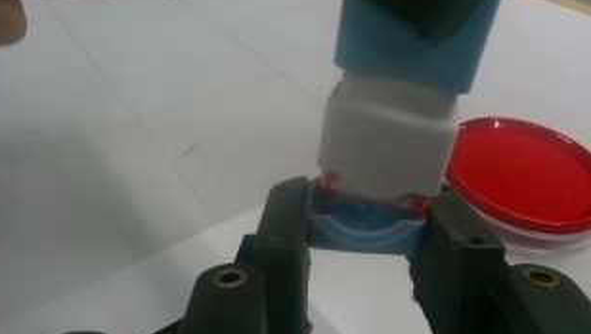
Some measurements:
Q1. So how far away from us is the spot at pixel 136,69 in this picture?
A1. Maybe 27.0 centimetres.

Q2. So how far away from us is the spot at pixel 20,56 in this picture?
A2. Maybe 27.8 centimetres.

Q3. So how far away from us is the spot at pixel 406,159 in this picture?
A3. Maybe 6.7 centimetres.

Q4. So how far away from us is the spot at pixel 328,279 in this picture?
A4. Maybe 15.2 centimetres.

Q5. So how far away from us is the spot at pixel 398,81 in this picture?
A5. Maybe 6.2 centimetres.

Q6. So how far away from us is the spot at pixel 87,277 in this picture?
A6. Maybe 15.4 centimetres.

